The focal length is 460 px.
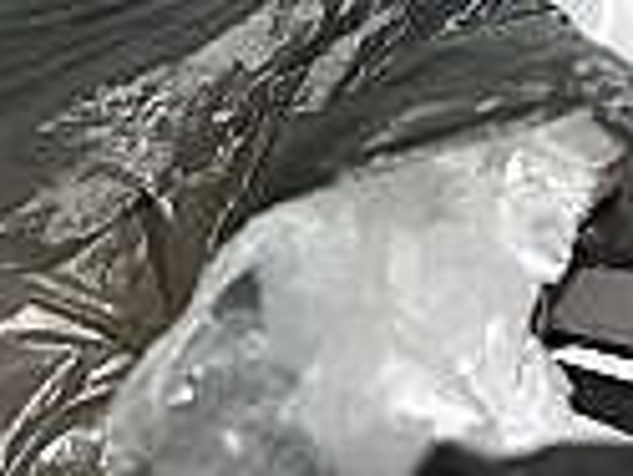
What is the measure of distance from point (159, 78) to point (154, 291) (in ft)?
0.20

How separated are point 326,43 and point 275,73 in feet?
0.06

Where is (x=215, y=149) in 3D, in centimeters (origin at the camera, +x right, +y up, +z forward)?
(-3.1, 2.7, 13.8)

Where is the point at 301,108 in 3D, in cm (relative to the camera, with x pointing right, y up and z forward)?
(-0.5, 3.9, 13.9)

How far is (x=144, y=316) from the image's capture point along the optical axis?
0.14 m

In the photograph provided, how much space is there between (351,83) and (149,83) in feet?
0.20

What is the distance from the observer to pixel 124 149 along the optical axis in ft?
0.43

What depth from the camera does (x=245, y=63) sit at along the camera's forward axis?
135mm

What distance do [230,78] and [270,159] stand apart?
27 millimetres

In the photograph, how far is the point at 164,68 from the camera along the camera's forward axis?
0.435 feet

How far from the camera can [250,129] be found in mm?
139

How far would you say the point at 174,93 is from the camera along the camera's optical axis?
0.13 metres

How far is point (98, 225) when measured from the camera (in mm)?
131

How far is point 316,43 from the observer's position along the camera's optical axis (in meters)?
0.14

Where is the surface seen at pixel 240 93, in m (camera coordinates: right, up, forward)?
(-0.023, 0.043, 0.136)

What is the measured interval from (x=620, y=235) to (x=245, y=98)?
166 millimetres

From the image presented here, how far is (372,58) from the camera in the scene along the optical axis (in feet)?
0.46
